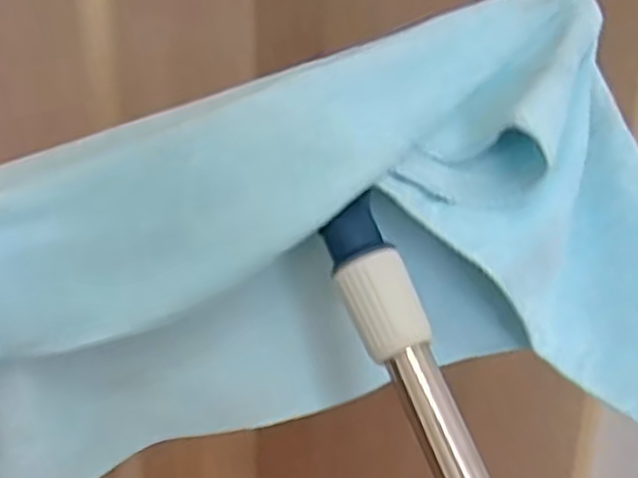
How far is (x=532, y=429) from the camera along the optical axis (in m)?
0.841

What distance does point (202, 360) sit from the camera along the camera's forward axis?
388mm

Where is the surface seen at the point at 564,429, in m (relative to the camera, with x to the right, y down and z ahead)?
(0.275, 0.216, 0.819)

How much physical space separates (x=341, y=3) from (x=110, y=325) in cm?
77.4

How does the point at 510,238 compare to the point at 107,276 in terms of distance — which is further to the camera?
the point at 510,238

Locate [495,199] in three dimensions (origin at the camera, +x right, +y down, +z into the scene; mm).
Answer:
(84, -17, 367)

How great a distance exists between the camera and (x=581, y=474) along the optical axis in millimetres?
814

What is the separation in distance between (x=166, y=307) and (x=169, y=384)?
0.214 feet

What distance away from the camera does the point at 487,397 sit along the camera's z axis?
2.870ft

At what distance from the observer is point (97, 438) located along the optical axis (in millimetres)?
372

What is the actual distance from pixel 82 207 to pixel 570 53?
250 mm

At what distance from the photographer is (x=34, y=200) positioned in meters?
0.318

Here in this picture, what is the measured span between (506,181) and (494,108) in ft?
0.114

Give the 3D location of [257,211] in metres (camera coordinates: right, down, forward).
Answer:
(-0.029, -0.011, 0.344)

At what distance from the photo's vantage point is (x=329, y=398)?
0.415 m

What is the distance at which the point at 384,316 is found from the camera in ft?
1.086

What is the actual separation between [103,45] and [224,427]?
244 mm

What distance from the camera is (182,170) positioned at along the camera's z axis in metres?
0.338

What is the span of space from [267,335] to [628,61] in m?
0.533
